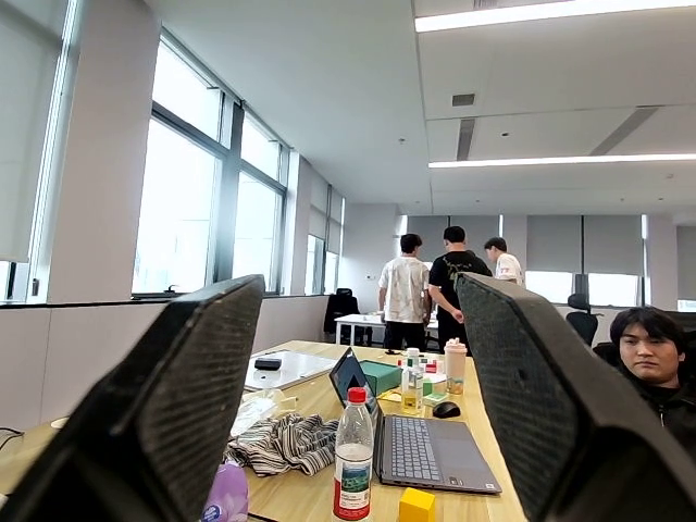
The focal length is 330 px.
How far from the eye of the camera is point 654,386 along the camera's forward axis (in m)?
0.996

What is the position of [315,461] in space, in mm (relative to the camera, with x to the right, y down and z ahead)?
(-92, 425, 728)

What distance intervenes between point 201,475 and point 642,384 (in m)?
1.343

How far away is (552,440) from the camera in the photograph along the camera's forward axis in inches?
2.41

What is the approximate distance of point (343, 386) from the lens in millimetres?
773

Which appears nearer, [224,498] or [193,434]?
[193,434]

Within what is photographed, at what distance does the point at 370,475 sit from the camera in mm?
544

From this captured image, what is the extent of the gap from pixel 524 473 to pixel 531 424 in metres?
0.013

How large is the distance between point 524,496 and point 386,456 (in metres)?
0.796

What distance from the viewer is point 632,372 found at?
1029mm

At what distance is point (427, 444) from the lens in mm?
836

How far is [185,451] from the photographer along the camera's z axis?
64mm

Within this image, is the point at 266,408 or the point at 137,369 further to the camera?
the point at 266,408

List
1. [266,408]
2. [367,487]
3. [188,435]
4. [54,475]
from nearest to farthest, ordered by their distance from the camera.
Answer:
1. [54,475]
2. [188,435]
3. [367,487]
4. [266,408]

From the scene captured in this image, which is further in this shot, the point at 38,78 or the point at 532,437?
the point at 38,78

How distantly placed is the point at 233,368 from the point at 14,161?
2.392 meters

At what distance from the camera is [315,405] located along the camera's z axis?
1101 millimetres

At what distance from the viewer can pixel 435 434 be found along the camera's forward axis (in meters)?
0.895

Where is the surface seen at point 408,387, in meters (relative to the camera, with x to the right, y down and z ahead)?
(0.170, 0.399, 1.106)

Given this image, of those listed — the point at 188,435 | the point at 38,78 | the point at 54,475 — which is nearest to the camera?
the point at 54,475

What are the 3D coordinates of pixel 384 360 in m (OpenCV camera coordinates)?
(0.144, 0.491, 1.763)

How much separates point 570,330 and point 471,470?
815mm
